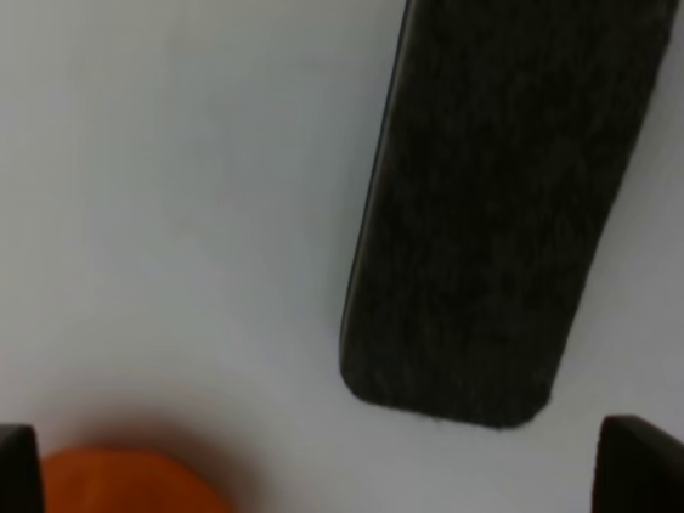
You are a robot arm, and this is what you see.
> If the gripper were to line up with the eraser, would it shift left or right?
right
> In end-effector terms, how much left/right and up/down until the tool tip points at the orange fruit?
left by 4.1 centimetres, down by 4.9 centimetres
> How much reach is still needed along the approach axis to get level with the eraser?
6.0 centimetres
